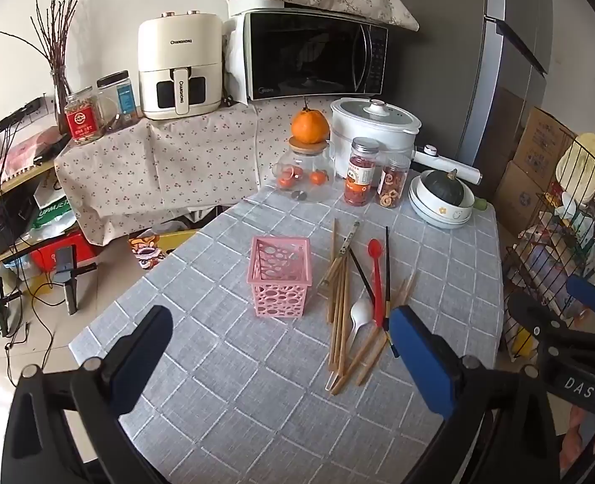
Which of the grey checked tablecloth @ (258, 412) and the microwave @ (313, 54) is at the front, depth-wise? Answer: grey checked tablecloth
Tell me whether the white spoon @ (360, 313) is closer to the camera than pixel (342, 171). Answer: Yes
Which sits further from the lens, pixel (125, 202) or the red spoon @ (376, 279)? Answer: pixel (125, 202)
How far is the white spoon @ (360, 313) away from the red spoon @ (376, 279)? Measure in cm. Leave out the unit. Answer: 7.2
